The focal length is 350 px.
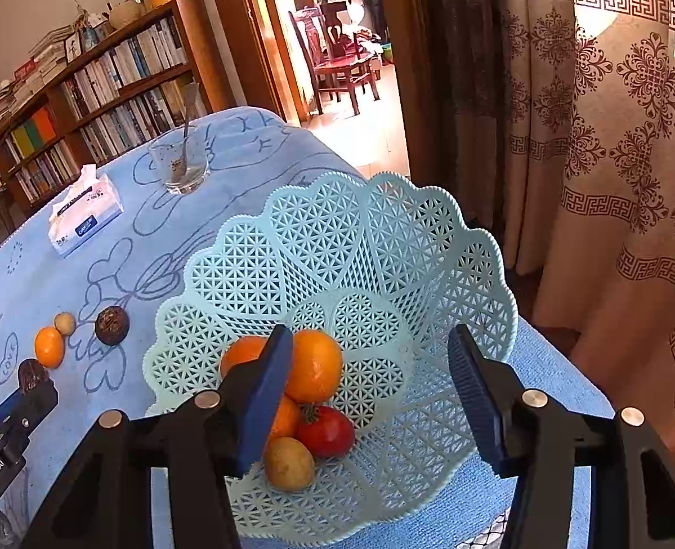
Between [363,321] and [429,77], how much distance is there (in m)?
0.789

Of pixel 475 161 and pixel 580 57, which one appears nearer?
pixel 580 57

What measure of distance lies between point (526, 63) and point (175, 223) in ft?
2.439

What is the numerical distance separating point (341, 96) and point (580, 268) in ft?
8.798

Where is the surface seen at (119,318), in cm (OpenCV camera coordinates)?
(-19.9, 4.4, 26.9)

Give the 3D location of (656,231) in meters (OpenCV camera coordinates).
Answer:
(0.461, -0.051, 0.341)

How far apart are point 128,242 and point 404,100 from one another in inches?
23.30

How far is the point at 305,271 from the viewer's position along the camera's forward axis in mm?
246

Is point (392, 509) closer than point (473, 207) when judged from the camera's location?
Yes

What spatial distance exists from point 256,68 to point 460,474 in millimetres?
1485

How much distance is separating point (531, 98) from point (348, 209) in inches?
26.61

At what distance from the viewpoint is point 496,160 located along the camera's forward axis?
0.942 metres

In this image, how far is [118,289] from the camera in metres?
0.317

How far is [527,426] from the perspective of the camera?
0.224 ft

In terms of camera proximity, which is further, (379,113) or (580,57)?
(379,113)

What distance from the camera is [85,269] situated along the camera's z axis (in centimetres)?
35.6

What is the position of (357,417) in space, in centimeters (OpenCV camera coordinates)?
(1.0, 7.9, 18.0)

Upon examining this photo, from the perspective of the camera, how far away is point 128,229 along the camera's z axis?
0.389 metres

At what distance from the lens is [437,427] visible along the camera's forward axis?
0.142m

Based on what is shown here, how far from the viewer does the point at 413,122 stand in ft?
2.262

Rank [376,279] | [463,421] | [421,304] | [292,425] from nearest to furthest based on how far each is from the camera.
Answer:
[463,421]
[292,425]
[421,304]
[376,279]

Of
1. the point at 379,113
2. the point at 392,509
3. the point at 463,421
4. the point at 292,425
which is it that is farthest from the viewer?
the point at 379,113

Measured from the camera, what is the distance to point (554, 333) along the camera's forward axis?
821 millimetres
